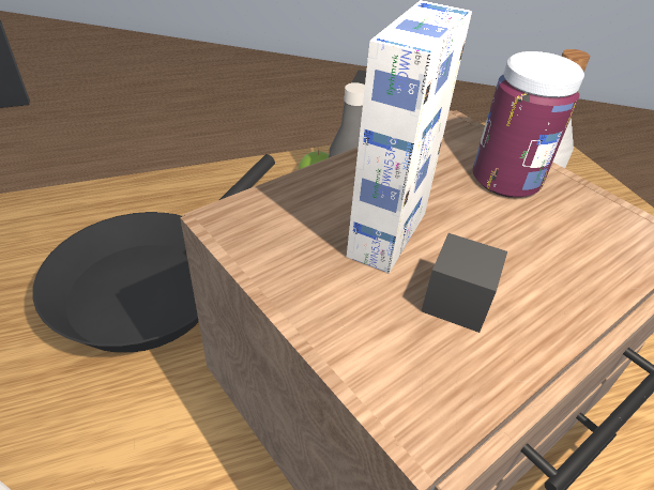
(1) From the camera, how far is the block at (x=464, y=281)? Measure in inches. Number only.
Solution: 14.1
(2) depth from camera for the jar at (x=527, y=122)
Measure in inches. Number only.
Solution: 17.7
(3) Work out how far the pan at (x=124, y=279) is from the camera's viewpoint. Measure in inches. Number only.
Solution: 27.7
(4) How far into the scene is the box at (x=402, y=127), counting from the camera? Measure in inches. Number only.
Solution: 13.2
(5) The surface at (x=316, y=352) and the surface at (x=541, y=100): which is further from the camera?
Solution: surface at (x=541, y=100)
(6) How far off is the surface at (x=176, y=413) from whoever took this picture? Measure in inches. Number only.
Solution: 22.3
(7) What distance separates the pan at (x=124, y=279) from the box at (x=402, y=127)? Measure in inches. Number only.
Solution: 20.0
